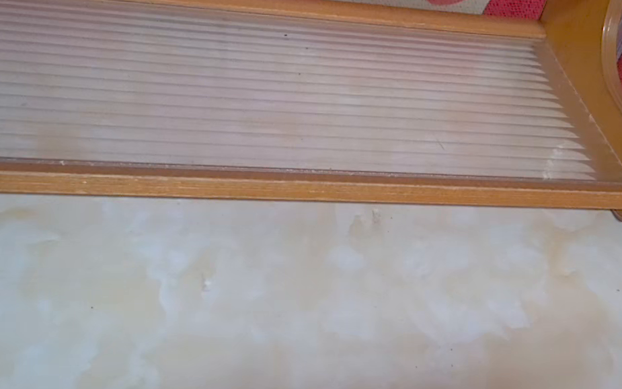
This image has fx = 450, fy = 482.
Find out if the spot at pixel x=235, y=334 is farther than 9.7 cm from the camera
yep

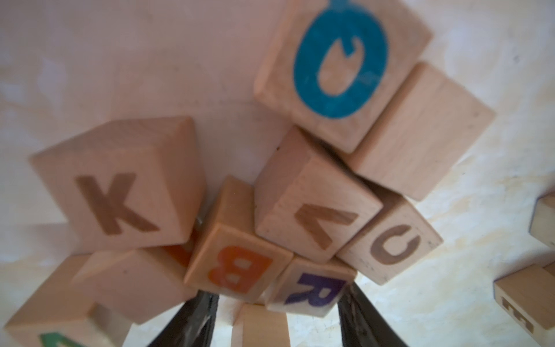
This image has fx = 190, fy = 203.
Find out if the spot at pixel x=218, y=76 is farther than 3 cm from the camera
yep

